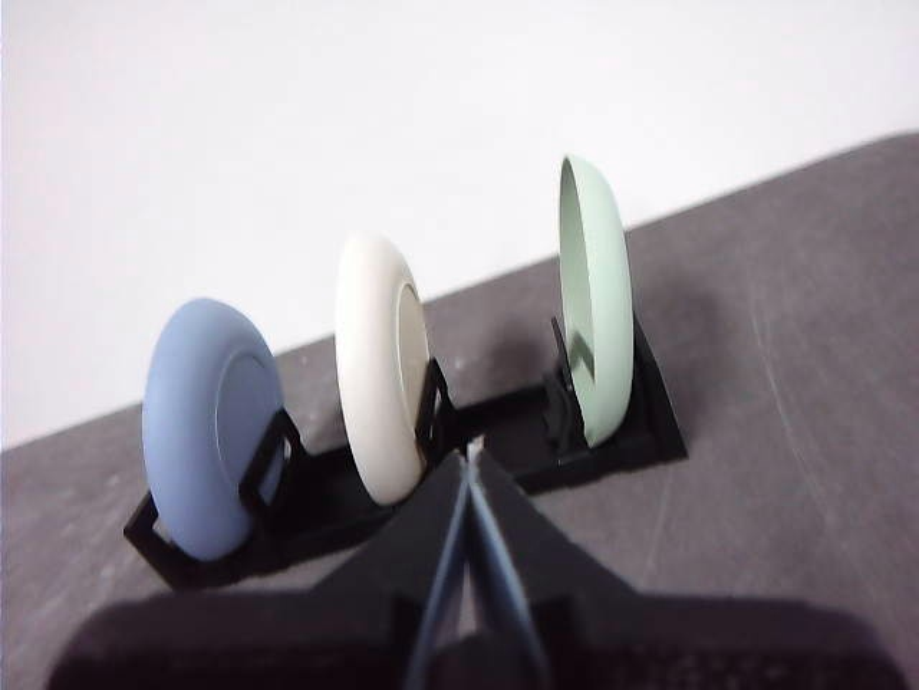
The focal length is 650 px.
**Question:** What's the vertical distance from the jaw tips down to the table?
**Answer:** 0.236 m.

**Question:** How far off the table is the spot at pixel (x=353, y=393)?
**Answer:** 0.141 m.

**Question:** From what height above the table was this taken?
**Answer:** 0.318 m.

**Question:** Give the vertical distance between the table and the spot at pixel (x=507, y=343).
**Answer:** 0.000 m.

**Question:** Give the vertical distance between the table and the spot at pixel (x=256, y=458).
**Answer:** 0.075 m.

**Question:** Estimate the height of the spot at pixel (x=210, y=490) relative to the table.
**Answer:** 0.098 m.

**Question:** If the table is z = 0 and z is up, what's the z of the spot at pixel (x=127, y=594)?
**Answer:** 0.000 m.

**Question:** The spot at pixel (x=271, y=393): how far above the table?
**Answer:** 0.092 m.

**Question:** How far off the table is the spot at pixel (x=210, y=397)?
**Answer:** 0.149 m.

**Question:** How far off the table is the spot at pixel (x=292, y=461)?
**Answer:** 0.030 m.

